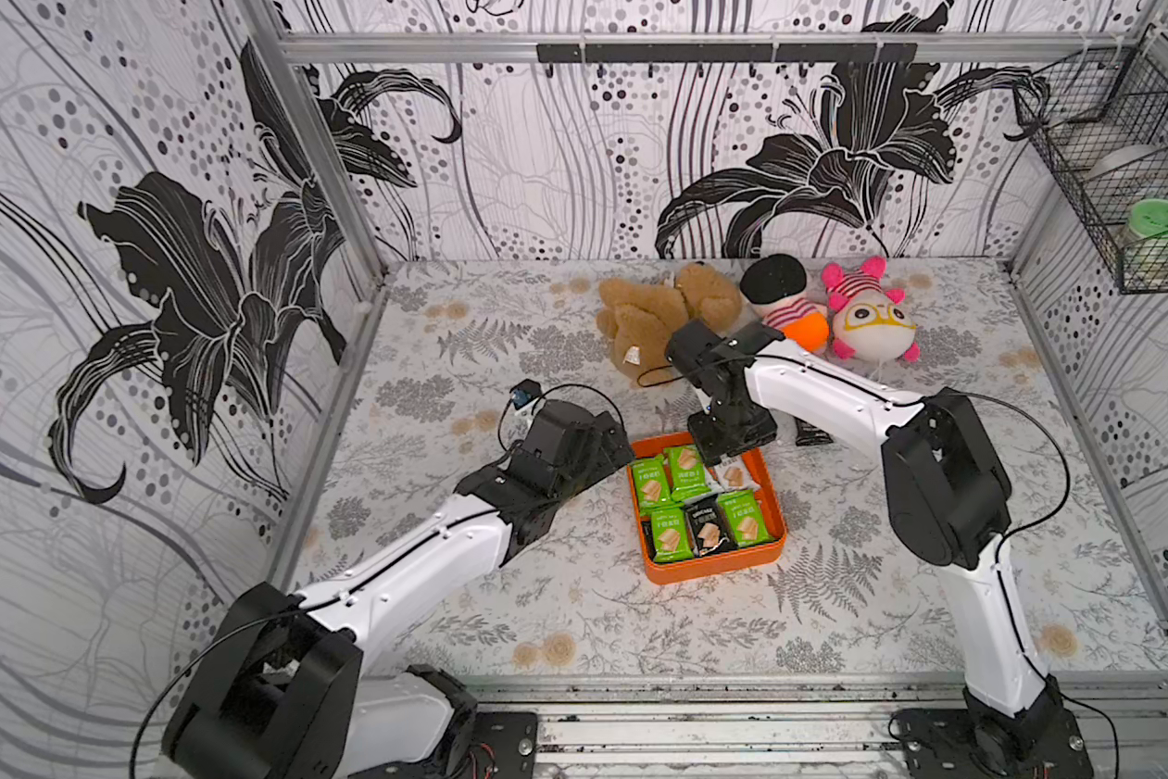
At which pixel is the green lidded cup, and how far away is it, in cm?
(1154, 256), 83.3 cm
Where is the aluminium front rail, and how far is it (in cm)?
(702, 731), 76.8 cm
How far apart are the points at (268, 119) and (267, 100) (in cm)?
2.6
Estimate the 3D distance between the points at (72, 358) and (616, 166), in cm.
74.2
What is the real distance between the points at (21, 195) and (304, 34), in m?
0.459
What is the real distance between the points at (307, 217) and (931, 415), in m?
0.947
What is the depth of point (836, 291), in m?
1.144
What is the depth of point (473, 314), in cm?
117.5
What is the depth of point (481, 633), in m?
0.840
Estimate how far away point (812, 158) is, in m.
1.112
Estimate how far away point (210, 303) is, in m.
0.824
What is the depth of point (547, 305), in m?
1.179
